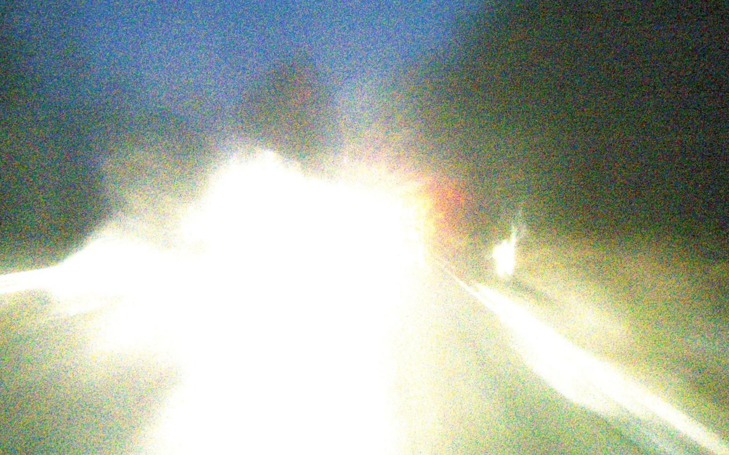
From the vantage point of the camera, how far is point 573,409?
609 cm

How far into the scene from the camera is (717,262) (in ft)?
51.3

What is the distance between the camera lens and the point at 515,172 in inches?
1595

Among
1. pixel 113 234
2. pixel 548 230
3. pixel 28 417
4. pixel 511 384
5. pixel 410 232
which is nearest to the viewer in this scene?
pixel 28 417

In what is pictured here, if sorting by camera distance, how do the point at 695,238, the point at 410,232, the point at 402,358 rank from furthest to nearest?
the point at 410,232 → the point at 695,238 → the point at 402,358

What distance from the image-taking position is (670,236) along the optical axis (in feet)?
65.1

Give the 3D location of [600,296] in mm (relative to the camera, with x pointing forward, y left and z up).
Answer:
(14300, -4499, -1261)

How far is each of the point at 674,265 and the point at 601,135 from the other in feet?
31.4

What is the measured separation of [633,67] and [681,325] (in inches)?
559

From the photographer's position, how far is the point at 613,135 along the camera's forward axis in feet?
82.6

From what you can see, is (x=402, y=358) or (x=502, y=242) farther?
(x=502, y=242)

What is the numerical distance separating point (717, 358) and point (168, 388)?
580 cm

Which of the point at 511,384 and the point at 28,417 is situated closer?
the point at 28,417

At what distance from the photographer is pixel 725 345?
8584mm

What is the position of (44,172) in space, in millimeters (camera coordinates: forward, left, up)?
(36249, 14839, 2426)

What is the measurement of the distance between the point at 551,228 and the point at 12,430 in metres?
30.6

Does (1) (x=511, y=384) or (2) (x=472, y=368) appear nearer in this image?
(1) (x=511, y=384)

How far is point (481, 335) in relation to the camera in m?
9.97

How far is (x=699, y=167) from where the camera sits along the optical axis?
17.7 meters

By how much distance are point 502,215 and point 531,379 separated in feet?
39.2

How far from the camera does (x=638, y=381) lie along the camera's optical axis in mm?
6968

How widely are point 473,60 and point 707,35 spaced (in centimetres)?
1885

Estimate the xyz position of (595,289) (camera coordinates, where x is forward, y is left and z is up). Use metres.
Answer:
(15.72, -4.84, -1.25)
